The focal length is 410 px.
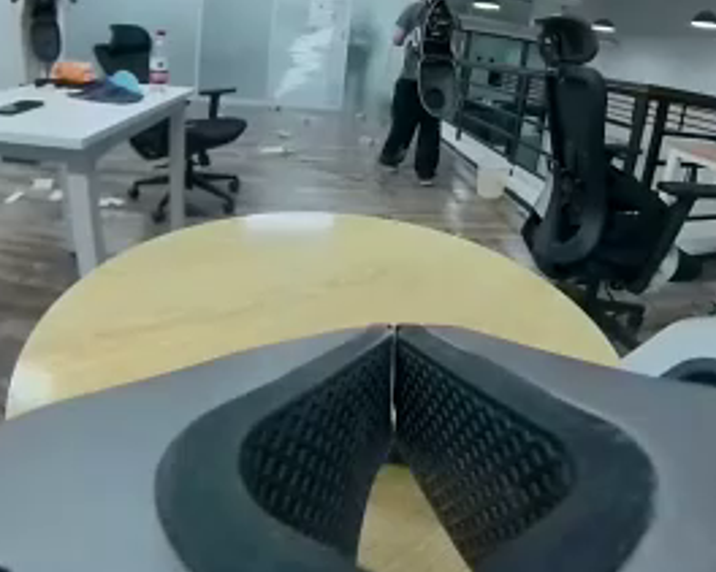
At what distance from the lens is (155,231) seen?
6.681 ft

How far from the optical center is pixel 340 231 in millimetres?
641

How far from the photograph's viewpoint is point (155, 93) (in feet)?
4.181

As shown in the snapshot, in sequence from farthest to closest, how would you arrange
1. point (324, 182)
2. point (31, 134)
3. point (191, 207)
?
1. point (324, 182)
2. point (191, 207)
3. point (31, 134)

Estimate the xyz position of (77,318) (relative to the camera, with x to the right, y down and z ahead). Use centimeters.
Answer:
(-28.4, 5.0, 40.0)

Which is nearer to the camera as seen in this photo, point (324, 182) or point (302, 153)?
point (324, 182)

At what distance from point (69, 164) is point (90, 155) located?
0.051 m

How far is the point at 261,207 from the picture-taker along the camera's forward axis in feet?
7.995

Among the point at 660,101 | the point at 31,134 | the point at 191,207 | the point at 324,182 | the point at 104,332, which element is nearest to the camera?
the point at 104,332

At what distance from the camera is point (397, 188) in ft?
9.760

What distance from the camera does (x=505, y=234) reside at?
2.444 meters

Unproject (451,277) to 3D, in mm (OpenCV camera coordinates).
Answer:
(124, -8, 557)

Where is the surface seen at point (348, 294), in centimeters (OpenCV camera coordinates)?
(-1.1, 1.0, 50.9)

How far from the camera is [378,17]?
4494mm

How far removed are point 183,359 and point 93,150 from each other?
0.705 metres

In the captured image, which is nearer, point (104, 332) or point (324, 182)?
point (104, 332)

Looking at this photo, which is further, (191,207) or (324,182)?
(324,182)

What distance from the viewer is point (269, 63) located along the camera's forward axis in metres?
4.710

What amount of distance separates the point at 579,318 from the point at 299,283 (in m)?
0.345

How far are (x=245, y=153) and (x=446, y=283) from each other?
315.1cm

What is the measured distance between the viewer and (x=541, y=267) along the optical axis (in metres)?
1.385

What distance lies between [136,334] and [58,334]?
3.06 inches

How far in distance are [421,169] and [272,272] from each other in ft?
9.571
